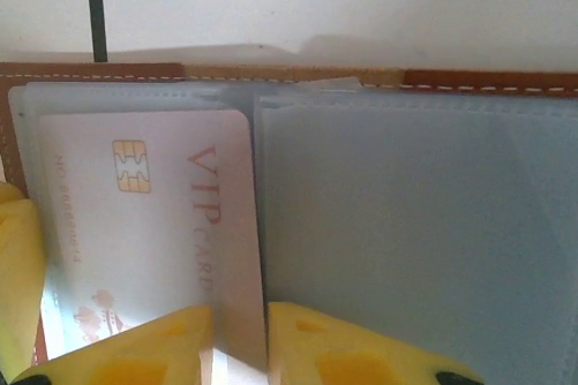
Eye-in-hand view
The pale VIP credit card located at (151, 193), left or right of the fingertips, and how much?
0.018 m to the left.

how far do I still have to push forward to be even with the pale VIP credit card
0.011 m.

How far do you have to raise or lower the gripper, in its own frame, to point straight at the pale VIP credit card?
[A] 0.025 m down [B] 0.025 m up
B

